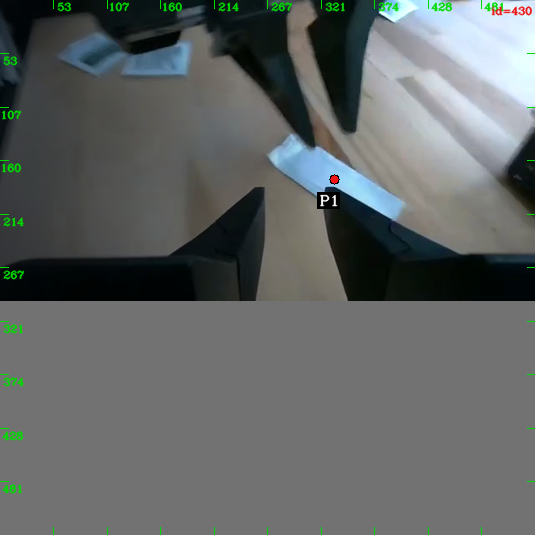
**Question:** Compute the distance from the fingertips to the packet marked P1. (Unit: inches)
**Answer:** 3.1 inches

